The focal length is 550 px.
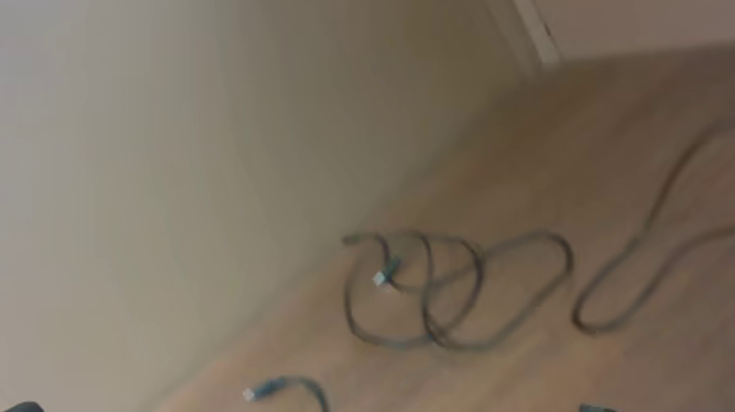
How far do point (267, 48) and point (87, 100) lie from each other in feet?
0.651

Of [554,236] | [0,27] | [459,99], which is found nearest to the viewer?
[554,236]

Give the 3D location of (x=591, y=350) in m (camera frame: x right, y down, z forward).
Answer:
(0.138, 0.090, 0.349)

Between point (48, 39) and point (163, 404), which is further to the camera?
point (163, 404)

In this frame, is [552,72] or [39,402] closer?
[39,402]

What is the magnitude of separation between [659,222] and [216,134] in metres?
0.431

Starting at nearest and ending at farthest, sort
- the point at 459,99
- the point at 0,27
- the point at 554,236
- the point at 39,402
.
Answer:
the point at 554,236 → the point at 0,27 → the point at 39,402 → the point at 459,99

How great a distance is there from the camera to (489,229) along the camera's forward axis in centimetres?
51.9

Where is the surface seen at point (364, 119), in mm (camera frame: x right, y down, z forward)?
(-6, -102, 663)

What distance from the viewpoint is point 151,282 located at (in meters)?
0.600

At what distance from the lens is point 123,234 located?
581mm

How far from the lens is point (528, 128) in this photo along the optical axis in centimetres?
63.4

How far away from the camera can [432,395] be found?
392 millimetres

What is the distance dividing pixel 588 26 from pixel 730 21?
0.156 m

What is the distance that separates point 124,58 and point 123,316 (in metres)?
0.281

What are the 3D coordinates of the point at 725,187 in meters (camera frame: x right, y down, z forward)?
(0.244, -0.012, 0.398)

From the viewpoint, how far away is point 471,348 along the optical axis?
40.9 cm

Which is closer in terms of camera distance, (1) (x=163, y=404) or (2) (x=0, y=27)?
(2) (x=0, y=27)

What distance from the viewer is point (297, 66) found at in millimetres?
624

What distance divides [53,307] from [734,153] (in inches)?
25.09

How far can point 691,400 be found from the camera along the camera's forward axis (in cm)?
29.1

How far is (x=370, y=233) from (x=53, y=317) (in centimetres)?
36.6

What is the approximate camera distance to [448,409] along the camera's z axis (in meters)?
0.373
